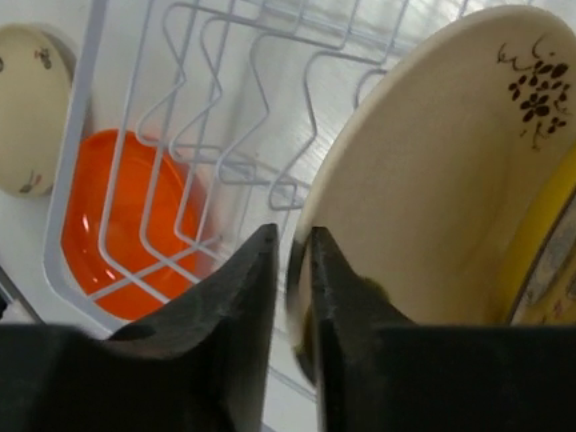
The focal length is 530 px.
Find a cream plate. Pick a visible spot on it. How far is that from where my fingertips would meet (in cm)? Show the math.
Where the fingertips would meet: at (293, 238), depth ≈ 14.9 cm
Cream plate: at (18, 83), depth ≈ 46.3 cm
Forward = object depth - fingertip depth = 46.3 - 14.9 = 31.4 cm
Right of the fingertips ≈ -25.7 cm
Down from the fingertips ≈ -9.9 cm
Total distance = sqrt(forward^2 + right^2 + down^2) = sqrt(31.4^2 + (-25.7)^2 + (-9.9)^2) = 41.8 cm
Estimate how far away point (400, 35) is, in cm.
29.8
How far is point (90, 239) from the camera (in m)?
0.43
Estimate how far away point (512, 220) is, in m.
0.20
